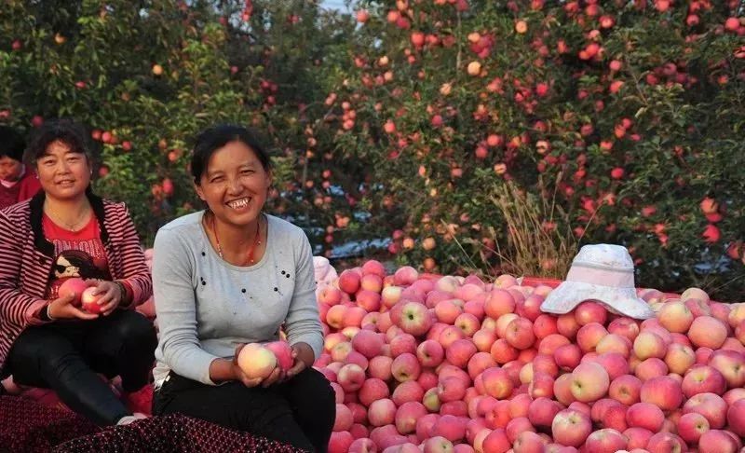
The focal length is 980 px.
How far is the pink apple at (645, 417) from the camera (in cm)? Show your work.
Endpoints: (625, 416), (664, 416)
Real size ≈ 11.9 cm
Size in pixels = 664 − 625 = 39 px
Distance = focal length × real size ÷ size in pixels = 980 × 11.9 ÷ 39 = 299.0 cm
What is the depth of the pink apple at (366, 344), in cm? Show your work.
Endpoints: (351, 343), (385, 343)
Real size ≈ 13.1 cm
Size in pixels = 385 − 351 = 34 px
Distance = focal length × real size ÷ size in pixels = 980 × 13.1 ÷ 34 = 377.6 cm
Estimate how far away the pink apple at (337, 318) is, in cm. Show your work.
Endpoints: (339, 304), (332, 328)
Real size ≈ 10.9 cm
Size in pixels = √((339 − 332)² + (328 − 304)²) = 25 px
Distance = focal length × real size ÷ size in pixels = 980 × 10.9 ÷ 25 = 427.3 cm
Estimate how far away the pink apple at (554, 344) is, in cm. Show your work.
Endpoints: (538, 353), (564, 336)
Real size ≈ 10.9 cm
Size in pixels = √((564 − 538)² + (353 − 336)²) = 31 px
Distance = focal length × real size ÷ size in pixels = 980 × 10.9 ÷ 31 = 344.6 cm
